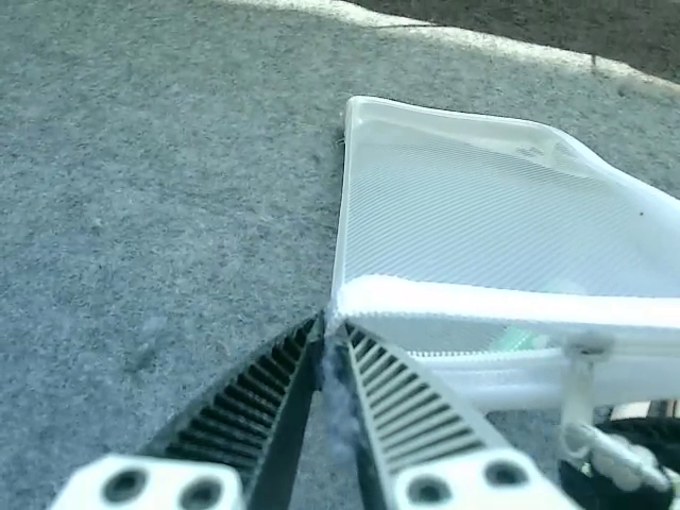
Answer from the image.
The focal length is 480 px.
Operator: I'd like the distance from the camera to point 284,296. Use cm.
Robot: 24.2cm
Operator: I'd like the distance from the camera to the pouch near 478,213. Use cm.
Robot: 25.8cm
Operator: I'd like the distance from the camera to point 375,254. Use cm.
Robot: 24.1cm
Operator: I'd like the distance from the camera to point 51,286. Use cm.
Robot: 24.2cm
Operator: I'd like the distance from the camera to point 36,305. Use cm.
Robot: 23.7cm
